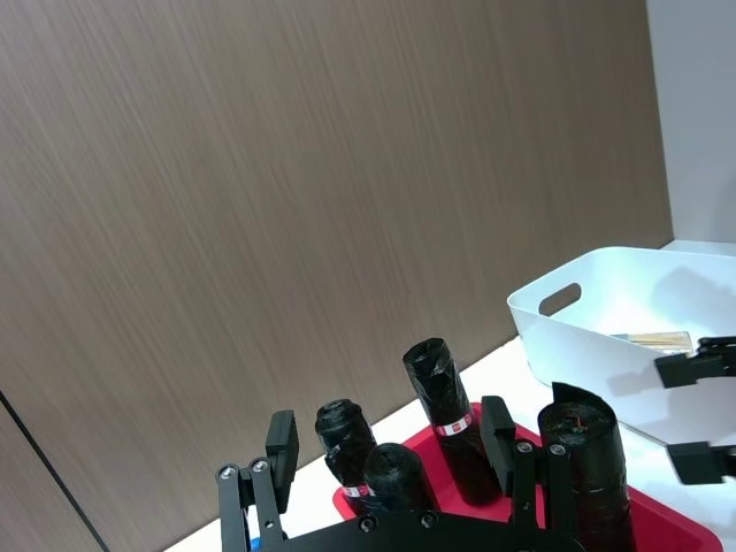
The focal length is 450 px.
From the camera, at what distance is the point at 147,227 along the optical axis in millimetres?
464

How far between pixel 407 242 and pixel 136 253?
321 millimetres

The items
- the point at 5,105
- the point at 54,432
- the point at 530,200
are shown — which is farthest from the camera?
the point at 530,200

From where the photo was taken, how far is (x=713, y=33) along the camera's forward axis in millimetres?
667

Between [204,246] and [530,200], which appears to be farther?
[530,200]

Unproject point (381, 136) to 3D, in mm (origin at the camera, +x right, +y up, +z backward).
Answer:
(14, 166, -564)

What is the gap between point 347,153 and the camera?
548mm

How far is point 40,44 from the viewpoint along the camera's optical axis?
1.344 feet

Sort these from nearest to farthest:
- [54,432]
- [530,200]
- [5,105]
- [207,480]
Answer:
[5,105] < [54,432] < [207,480] < [530,200]

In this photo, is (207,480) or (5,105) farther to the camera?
(207,480)

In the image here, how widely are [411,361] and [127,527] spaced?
1.211 ft

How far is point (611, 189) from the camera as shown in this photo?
752 millimetres

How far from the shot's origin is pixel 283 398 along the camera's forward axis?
54.9 cm

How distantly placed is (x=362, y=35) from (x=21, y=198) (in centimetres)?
40.0

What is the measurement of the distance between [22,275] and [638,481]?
60.4cm

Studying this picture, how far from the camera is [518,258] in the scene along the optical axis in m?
0.685

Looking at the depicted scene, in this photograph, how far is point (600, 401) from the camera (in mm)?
277

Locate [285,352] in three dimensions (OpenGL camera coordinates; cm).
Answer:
(-10.1, -9.9, -54.4)

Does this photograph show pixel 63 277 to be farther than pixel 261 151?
No

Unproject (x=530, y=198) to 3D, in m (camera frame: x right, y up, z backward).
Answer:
(0.241, 0.107, -0.680)

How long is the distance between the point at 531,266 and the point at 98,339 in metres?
0.584

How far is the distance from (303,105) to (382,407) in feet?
1.308

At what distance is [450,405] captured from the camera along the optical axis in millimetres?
401
